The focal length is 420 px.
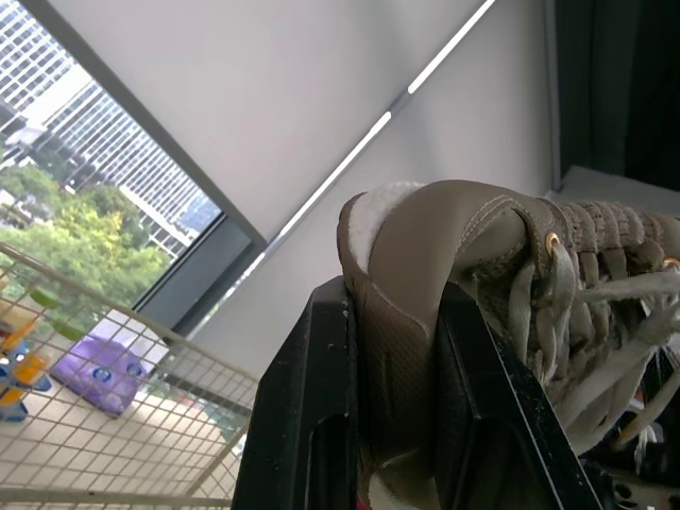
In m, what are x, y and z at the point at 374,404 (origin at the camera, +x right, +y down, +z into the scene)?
(0.006, 0.026, 0.071)

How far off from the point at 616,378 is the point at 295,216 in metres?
1.088

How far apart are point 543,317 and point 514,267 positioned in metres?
0.016

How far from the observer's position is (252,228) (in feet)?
3.489

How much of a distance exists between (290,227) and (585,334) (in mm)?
1074

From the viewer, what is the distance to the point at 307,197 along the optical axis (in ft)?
3.914

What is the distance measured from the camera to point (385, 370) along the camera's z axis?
6.9 cm

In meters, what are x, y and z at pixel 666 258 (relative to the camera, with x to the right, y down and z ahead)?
(0.109, 0.003, 0.137)

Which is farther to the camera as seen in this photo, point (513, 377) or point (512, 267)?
point (512, 267)

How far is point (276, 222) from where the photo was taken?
1146 mm

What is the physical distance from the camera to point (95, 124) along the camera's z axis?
92.0 cm

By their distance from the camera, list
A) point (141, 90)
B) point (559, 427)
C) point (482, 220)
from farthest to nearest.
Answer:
point (141, 90) > point (482, 220) > point (559, 427)

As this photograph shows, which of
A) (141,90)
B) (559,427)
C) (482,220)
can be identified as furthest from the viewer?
(141,90)

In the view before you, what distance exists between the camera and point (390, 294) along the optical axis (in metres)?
0.071

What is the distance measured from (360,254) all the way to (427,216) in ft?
0.052

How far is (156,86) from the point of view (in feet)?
2.716

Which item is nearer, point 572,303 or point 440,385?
point 440,385

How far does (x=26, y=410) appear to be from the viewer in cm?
37.7

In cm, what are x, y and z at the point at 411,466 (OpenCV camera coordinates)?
(1.2, 3.8, 7.2)

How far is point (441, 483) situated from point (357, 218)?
0.051 metres

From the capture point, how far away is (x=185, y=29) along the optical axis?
2.703ft

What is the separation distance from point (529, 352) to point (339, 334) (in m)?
0.066

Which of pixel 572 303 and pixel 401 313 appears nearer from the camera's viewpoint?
pixel 401 313
